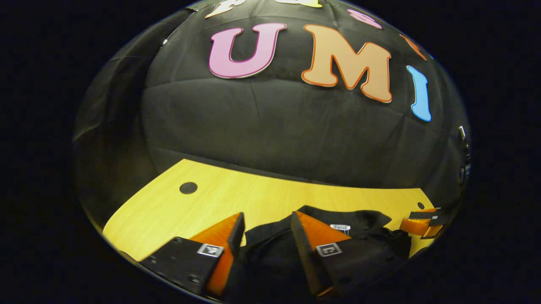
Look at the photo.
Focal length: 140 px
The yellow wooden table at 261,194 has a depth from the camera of 321 millimetres.
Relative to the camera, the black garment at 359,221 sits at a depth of 228 millimetres.
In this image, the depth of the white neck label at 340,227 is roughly 221 millimetres.
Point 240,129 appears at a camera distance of 420 millimetres.
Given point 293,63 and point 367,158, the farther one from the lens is point 367,158.
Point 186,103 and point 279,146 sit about 412 millimetres from each other.
